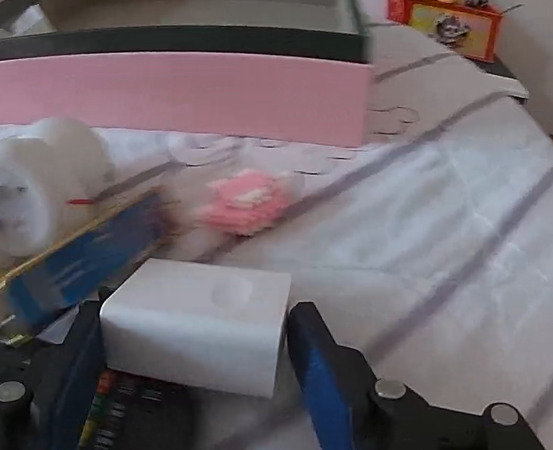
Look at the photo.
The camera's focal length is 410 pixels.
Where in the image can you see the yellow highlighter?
Not in frame.
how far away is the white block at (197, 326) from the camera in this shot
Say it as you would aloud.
Ten centimetres.
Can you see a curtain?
No.
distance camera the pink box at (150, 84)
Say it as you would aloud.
Nineteen centimetres.
